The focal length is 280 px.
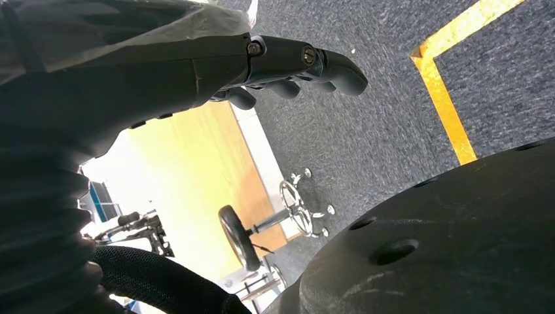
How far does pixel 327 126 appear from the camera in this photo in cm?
126.2

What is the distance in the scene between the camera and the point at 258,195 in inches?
74.21

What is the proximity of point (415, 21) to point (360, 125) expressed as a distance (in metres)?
0.400

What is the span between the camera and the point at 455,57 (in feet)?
2.121

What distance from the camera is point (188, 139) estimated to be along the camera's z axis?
6.048ft

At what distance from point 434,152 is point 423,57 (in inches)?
10.09

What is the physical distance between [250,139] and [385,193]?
114.8 centimetres

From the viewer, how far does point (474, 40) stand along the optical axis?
23.52 inches

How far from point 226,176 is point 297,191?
48.0cm

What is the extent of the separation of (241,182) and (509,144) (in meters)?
1.488

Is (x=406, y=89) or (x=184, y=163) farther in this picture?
(x=184, y=163)

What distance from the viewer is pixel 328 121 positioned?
1236 millimetres

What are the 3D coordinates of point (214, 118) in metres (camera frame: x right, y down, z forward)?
(-0.431, -0.247, 1.920)

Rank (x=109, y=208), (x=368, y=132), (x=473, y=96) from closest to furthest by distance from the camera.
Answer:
(x=473, y=96)
(x=368, y=132)
(x=109, y=208)

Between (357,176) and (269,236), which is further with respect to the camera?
(269,236)

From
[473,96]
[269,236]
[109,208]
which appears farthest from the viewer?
[109,208]

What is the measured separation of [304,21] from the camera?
3.827 ft

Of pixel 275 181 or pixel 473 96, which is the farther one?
pixel 275 181

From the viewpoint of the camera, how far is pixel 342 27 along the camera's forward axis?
0.974 m

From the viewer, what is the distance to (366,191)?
113.9cm

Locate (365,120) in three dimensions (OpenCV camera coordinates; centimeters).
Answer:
(31.3, -12.4, 101.6)

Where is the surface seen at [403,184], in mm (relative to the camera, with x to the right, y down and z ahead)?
(413, 96, 930)

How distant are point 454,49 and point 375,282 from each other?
2.445 feet
